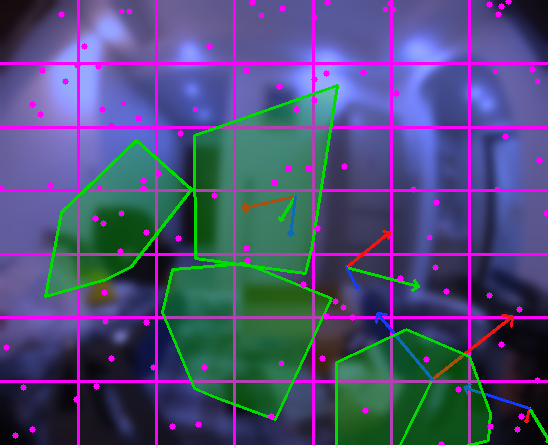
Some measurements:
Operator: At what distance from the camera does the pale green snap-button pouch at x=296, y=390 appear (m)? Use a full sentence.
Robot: The distance between the lens and the pale green snap-button pouch at x=296, y=390 is 0.19 m.
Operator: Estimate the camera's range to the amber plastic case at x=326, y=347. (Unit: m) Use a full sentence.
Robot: The amber plastic case at x=326, y=347 is at a depth of 0.24 m.
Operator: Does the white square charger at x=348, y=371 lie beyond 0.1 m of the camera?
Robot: yes
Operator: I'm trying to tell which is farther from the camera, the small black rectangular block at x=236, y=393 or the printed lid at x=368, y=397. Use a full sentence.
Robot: Between the small black rectangular block at x=236, y=393 and the printed lid at x=368, y=397, the object deeper in the scene is the small black rectangular block.
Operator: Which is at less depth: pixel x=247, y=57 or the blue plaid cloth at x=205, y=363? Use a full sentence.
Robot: Comparing how far pixel x=247, y=57 and the blue plaid cloth at x=205, y=363 are from the camera, the nearer is the blue plaid cloth at x=205, y=363.
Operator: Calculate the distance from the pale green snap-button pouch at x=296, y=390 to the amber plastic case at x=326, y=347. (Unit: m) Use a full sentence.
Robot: Going straight from the pale green snap-button pouch at x=296, y=390 to the amber plastic case at x=326, y=347 covers 0.07 m.
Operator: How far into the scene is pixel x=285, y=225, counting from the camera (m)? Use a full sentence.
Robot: From where the picture was taken, pixel x=285, y=225 is about 1.82 m away.
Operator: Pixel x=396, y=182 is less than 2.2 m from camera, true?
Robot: yes
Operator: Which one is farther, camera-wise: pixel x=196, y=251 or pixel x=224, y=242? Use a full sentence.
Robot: Looking at pixel x=196, y=251 and pixel x=224, y=242, the one further back is pixel x=196, y=251.
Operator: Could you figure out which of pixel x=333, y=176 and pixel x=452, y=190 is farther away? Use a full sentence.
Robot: In this photo, of pixel x=333, y=176 and pixel x=452, y=190, the more distant one is pixel x=452, y=190.
